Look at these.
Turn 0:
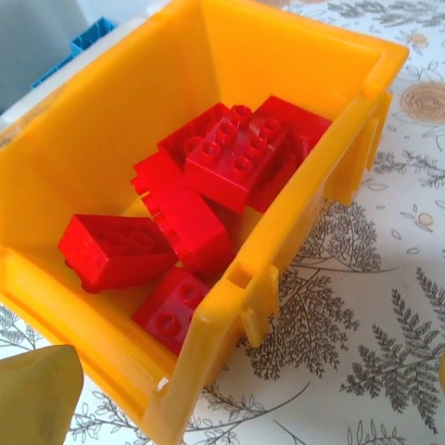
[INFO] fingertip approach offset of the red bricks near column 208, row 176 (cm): 8.6
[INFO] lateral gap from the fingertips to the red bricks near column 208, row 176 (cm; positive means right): -2.2
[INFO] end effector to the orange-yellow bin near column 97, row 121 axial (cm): 10.2
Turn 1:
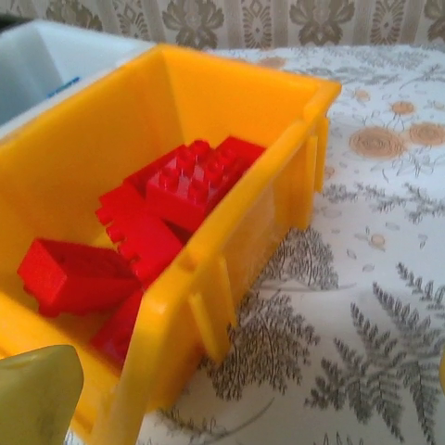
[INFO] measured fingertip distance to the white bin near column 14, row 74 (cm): 27.8
